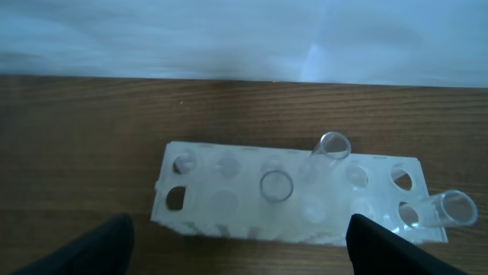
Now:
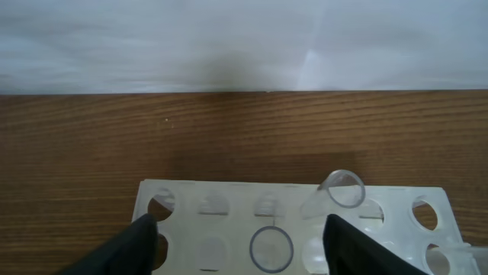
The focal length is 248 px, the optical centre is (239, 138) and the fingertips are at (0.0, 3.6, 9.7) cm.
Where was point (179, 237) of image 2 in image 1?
[198, 188]
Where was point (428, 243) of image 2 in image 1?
[401, 200]
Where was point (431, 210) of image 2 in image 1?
[408, 177]
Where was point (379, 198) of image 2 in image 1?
[364, 165]
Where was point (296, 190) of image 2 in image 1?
[295, 155]
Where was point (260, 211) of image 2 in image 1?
[266, 170]
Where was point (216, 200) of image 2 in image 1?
[230, 161]
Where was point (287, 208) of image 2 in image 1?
[289, 169]
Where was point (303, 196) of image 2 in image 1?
[301, 160]
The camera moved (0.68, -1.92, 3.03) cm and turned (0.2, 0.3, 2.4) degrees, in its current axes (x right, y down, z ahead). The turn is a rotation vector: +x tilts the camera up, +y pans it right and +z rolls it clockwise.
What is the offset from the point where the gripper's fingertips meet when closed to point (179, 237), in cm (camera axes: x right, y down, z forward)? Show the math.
Match in image 1: (198, 188)
Lens distortion: small
Without the rotation = (198, 188) rotated by (-0.2, -0.3, -2.4) degrees = (199, 191)
Shift in y = 191 - 237 = -46 px
Pixels from centre = 191 - 138 = 53 px
Depth = (focal length * move down - pixels from centre * move ahead) / shift = (248 * (-1.92) - 53 * 3.03) / (-46) = (-476.16 - 160.59) / (-46) = -636.75 / (-46) = 13.8 cm
Right of the camera = (x - centre x) * depth / focal length = (179 - 239) * 13.8 / 248 = -3.3 cm
Down from the camera = (y - centre y) * depth / focal length = (237 - 138) * 13.8 / 248 = 5.5 cm
From the fingertips = (right, down, depth) - fingertips = (-3.3, 5.5, 13.8) - (0.0, 3.6, 9.7) = (-3.3, 1.9, 4.1) cm
Would closing now pinch that exact spot? no
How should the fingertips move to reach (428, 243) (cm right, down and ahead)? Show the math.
Match in image 1: (401, 200)
Lens distortion: small
Without the rotation = (401, 200) rotated by (-0.2, -0.3, -2.4) degrees = (402, 194)
Shift in y = 194 - 243 = -49 px
Pixels from centre = 194 - 138 = 56 px
Depth = (focal length * move down - pixels from centre * move ahead) / shift = (248 * (-1.92) - 56 * 3.03) / (-49) = (-476.16 - 169.68) / (-49) = -645.84 / (-49) = 13.2 cm
Right of the camera: about 10.2 cm
Down from the camera: about 5.7 cm
From the fingertips = (right, down, depth) - fingertips = (10.2, 5.7, 13.2) - (0.0, 3.6, 9.7) = (10.2, 2.1, 3.5) cm
Would closing now pinch that exact spot? no
